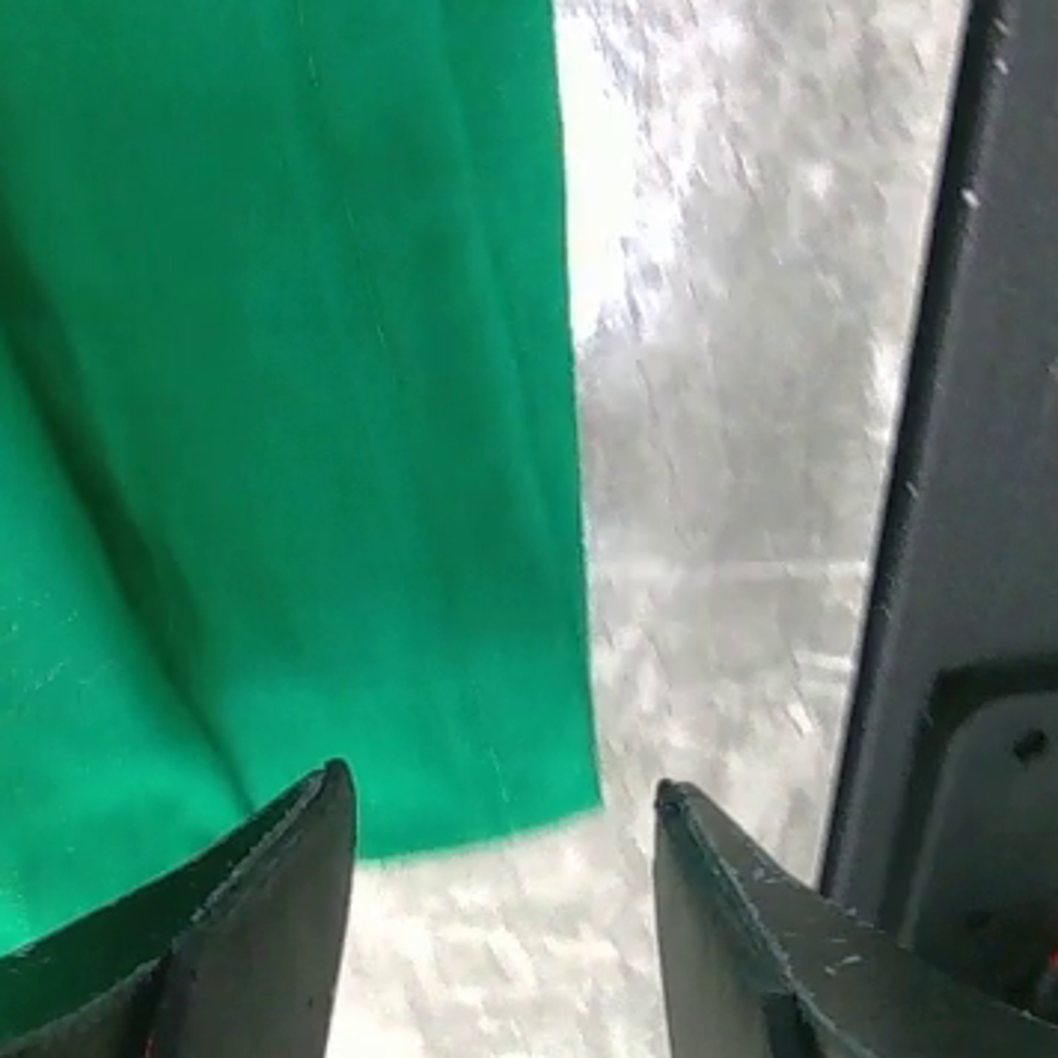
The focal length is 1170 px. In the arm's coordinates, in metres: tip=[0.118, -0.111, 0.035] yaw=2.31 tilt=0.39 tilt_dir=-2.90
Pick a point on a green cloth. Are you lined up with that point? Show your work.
Green cloth: at (93, 456)
Spot straight below the gripper: (472, 677)
Gap right in the picture ≈ -0.047 m
Gap up in the picture ≈ 0.039 m
Picture right, in the arm's axes = (cos(yaw), sin(yaw)) = (cos(2.31), sin(2.31)) = (-0.674, 0.739)
Picture up, in the arm's axes = (-sin(yaw), cos(yaw)) = (-0.739, -0.674)
Move = gap right × picture right + gap up × picture up = -0.047 × (-0.674, 0.739) + 0.039 × (-0.739, -0.674) = (0.003, -0.061) m
Target = tip + move = (0.118, -0.111) + (0.003, -0.061) = (0.121, -0.172) m
Length of the move = √(0.003² + (-0.061)²) = 0.061 m
Lined up (within 0.02 m)? 0.061 ≥ 0.02, so no
